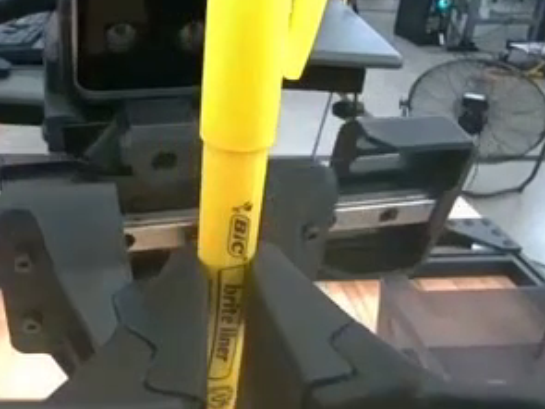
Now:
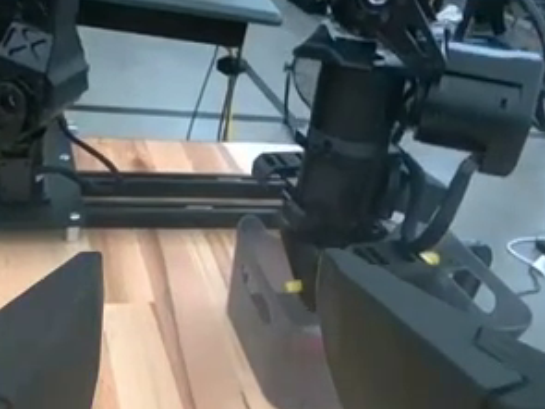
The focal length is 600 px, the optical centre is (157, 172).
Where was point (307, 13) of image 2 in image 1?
[417, 46]
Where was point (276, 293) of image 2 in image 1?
[427, 347]
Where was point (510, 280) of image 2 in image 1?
out of view
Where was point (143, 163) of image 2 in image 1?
hidden
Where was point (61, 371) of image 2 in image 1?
on the gripper
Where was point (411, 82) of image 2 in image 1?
moved
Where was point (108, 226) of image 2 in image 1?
hidden
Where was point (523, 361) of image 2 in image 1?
on the gripper
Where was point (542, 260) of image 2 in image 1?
out of view
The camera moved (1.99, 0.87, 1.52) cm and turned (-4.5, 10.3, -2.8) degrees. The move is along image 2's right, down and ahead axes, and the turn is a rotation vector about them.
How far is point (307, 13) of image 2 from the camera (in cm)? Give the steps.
Match in image 1: (417, 46)
Lens distortion: small
Corrected for the turn = (417, 46) rotated by (4.5, -10.3, 2.8) degrees = (307, 15)
Shift in y = 15 − 13 = 2 px, too small to triangulate
Depth ≈ 494.6 cm
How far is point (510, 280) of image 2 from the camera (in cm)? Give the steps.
Match in image 1: out of view, so can't triangulate
Depth ≈ 218.4 cm
